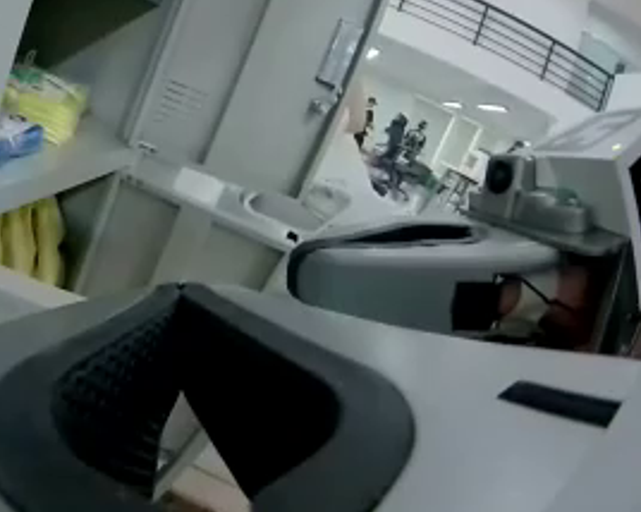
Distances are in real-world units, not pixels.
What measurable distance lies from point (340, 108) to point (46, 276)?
489 mm

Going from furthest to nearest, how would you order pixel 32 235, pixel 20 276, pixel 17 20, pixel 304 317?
1. pixel 32 235
2. pixel 20 276
3. pixel 17 20
4. pixel 304 317

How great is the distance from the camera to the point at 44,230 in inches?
16.53

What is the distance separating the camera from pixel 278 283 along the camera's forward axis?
52.8cm

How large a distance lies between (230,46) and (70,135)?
0.756ft

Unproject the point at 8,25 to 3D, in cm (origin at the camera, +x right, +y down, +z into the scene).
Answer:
(-17.2, -12.2, 12.3)

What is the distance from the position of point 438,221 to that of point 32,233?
0.497 metres

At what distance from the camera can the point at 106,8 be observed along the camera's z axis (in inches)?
14.16

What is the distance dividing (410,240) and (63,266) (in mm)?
533

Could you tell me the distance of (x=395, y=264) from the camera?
0.147m

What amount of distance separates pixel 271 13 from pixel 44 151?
32.1cm

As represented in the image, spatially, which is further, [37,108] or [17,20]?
[37,108]

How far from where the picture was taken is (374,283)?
0.150 m

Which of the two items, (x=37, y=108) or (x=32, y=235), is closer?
(x=37, y=108)

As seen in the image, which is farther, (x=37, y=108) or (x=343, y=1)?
(x=343, y=1)

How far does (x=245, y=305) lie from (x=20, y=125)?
0.930 ft

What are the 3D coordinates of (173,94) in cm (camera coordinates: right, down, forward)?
(-17.8, -19.8, 39.9)

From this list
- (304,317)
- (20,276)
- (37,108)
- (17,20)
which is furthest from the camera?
(37,108)

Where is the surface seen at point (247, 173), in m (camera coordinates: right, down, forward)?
(-0.096, -0.110, 0.487)

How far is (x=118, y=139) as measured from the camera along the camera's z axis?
0.403 metres

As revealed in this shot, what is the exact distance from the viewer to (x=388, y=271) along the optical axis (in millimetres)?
148

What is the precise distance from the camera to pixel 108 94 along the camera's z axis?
1.349 ft

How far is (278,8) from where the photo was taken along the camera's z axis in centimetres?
38.1
